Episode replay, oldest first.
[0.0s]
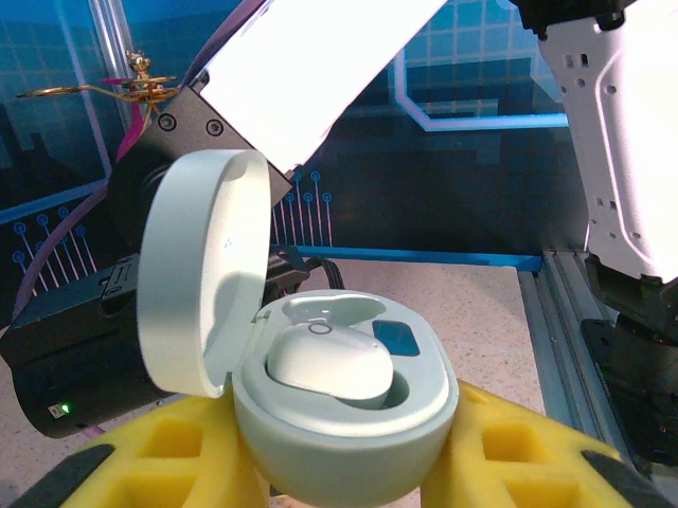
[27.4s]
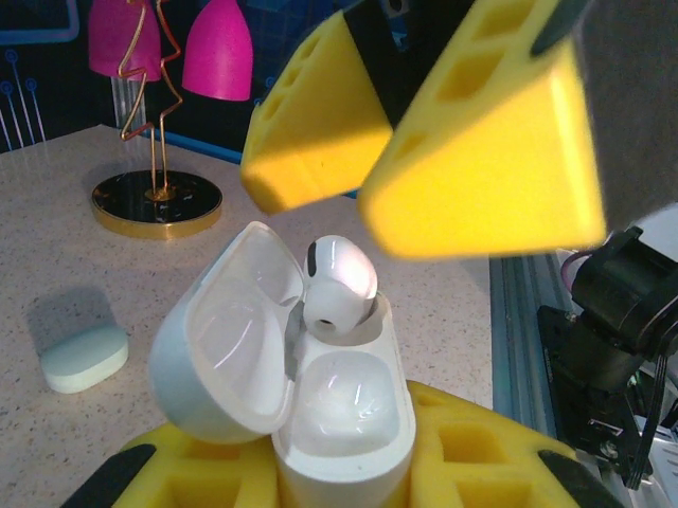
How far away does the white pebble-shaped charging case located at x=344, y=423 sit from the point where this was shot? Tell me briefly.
Maybe 5.9 centimeters.

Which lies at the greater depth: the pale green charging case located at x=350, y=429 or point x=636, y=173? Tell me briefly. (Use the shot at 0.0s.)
Point x=636, y=173.

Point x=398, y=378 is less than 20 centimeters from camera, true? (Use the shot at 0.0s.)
Yes.

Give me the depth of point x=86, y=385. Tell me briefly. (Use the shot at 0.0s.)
It's roughly 18.2 centimeters from the lens.

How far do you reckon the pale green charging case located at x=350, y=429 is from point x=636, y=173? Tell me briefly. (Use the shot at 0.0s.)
They're about 28.7 centimeters apart.

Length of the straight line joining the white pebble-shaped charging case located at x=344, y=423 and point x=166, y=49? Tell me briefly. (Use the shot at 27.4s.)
Best guess: 65.5 centimeters.

